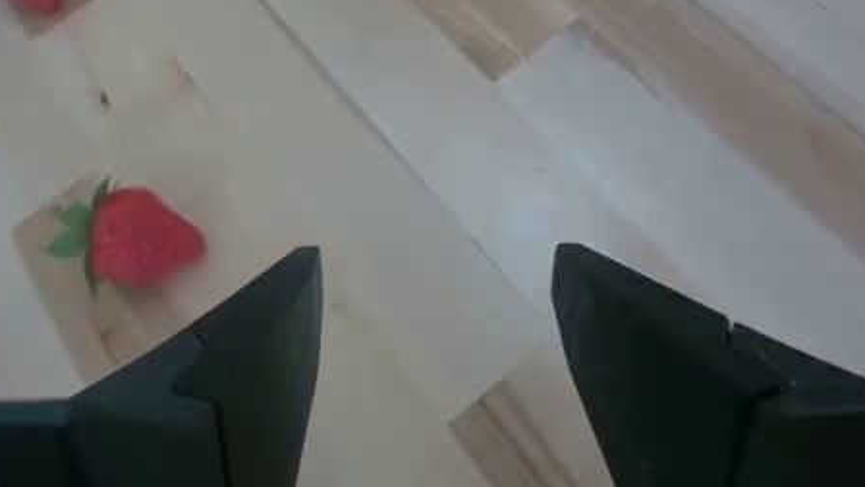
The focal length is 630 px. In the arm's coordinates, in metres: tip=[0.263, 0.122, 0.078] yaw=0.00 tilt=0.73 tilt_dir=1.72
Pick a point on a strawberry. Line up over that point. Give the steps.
Strawberry: pixel (132, 238)
Where the gripper would land: (457, 328)
Error right in the picture ≈ -0.103 m
Error up in the picture ≈ 0.027 m
Picture right, in the arm's axes = (cos(yaw), sin(yaw)) = (cos(0.00), sin(0.00)) = (1.000, 0.000)
Picture up, in the arm's axes = (-sin(yaw), cos(yaw)) = (0.000, 1.000)
Move = error right * picture right + error up * picture up = -0.103 * (1.000, 0.000) + 0.027 * (0.000, 1.000) = (-0.103, 0.027) m
Goal = tip + move = (0.263, 0.122) + (-0.103, 0.027) = (0.160, 0.149) m
Distance to move = sqrt((-0.103)^2 + 0.027^2) = 0.106 m
Already lined up (within 0.02 m)? 0.106 >= 0.02, so no
